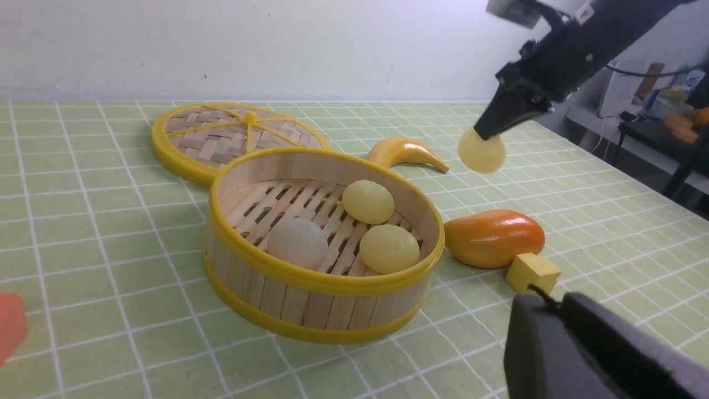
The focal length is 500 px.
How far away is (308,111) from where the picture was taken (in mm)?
819

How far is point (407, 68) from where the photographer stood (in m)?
0.949

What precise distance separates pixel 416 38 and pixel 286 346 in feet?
2.277

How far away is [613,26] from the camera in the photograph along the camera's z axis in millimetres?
436

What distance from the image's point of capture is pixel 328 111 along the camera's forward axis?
840 millimetres

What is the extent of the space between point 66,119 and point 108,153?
90mm

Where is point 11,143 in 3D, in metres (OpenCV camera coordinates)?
(-0.363, -0.065, 0.527)

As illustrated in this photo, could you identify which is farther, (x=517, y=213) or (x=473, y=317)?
(x=517, y=213)

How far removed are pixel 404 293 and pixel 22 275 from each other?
0.978ft

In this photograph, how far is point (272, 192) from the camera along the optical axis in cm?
51.9

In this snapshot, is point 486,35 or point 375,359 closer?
point 375,359

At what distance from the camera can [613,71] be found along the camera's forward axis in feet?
4.230

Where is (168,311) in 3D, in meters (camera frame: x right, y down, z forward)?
(-0.147, 0.083, 0.391)

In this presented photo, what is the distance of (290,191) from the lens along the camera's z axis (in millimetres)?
530

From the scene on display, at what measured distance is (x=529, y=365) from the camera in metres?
0.097

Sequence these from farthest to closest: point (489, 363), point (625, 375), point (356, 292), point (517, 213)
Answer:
point (517, 213) → point (489, 363) → point (356, 292) → point (625, 375)

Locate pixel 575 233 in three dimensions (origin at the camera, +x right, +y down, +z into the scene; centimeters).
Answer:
(29.2, 3.7, 67.4)

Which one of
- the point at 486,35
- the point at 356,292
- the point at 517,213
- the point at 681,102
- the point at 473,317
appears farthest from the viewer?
the point at 681,102

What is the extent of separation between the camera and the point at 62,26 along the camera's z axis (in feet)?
1.970

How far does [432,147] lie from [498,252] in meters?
0.331

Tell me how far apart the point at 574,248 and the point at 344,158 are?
32.1 cm

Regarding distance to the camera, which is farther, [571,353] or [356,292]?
[356,292]

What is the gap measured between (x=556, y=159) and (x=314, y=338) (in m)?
0.678
